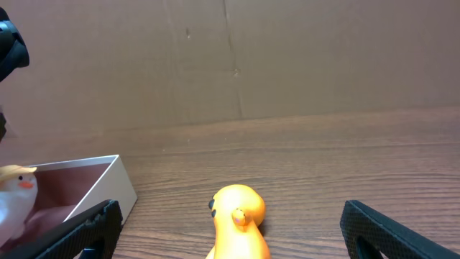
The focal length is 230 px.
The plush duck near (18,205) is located 34.5 cm from the end effector's fingertips.
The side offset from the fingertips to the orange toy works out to 1.1 cm to the right.
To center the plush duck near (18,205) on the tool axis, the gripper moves 27.2 cm to the left and 14.3 cm down.
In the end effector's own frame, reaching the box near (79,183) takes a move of 26.3 cm to the left, 18.5 cm down and 25.6 cm forward.
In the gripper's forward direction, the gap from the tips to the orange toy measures 14.3 cm.
